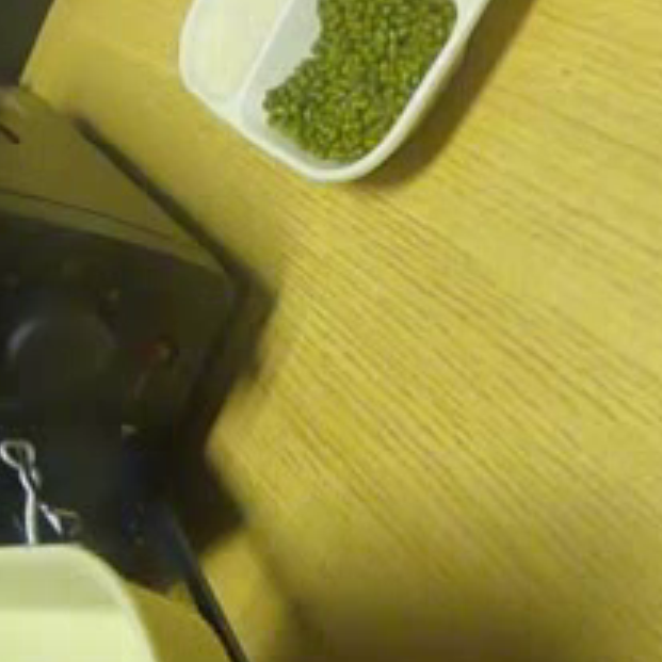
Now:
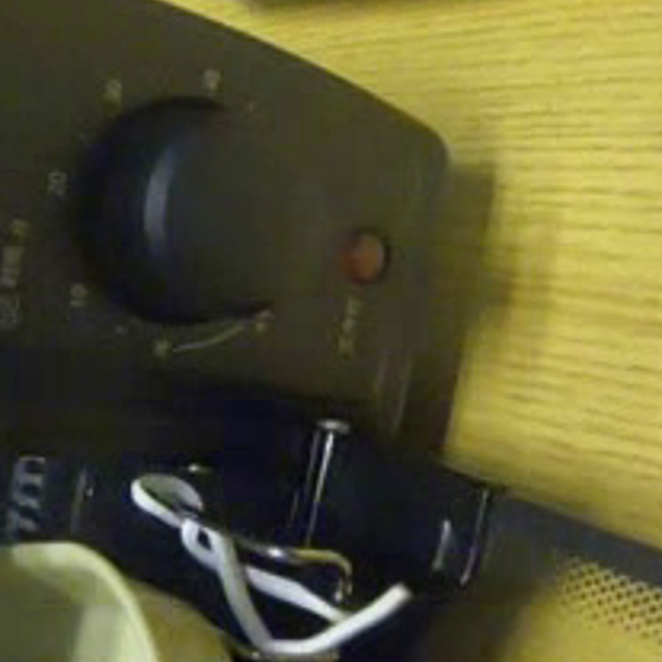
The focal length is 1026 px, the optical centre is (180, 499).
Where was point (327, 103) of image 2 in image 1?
[149, 265]
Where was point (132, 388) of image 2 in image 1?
[4, 400]
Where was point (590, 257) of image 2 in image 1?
[298, 365]
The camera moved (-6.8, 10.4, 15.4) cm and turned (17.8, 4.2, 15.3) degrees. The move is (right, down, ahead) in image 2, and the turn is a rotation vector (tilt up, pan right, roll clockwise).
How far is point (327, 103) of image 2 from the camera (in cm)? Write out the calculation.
Match in image 1: (149, 265)
Lens distortion: too large to triangulate
Depth by eye ≈ 17.0 cm
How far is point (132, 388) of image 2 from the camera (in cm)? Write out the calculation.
Match in image 1: (4, 400)
Lens distortion: too large to triangulate
Depth by eye ≈ 16.5 cm
